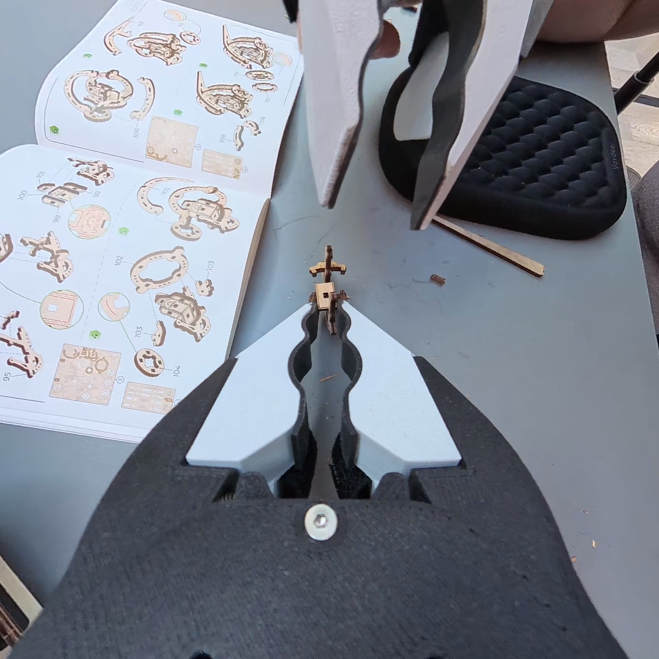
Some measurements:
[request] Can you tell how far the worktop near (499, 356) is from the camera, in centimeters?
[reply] 17.3 centimeters.
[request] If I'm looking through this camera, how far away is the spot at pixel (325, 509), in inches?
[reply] 2.1 inches.
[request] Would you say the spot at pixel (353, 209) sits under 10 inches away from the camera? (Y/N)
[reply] Y.
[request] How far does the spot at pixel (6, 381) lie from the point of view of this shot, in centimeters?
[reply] 13.3 centimeters.
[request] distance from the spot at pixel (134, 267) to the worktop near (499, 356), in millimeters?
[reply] 216 millimeters.
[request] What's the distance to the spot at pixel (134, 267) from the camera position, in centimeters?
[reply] 14.5 centimeters.
